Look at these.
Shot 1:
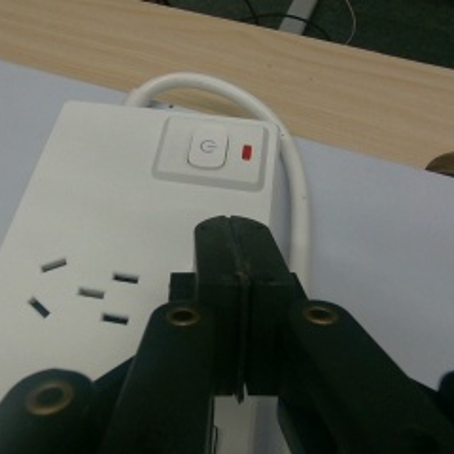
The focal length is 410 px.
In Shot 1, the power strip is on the left.
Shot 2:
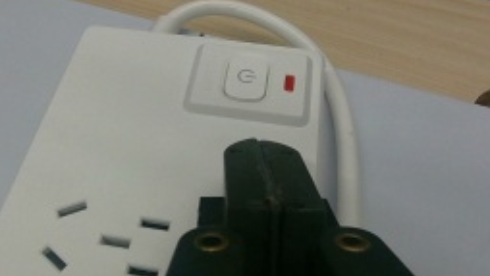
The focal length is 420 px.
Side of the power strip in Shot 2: left.
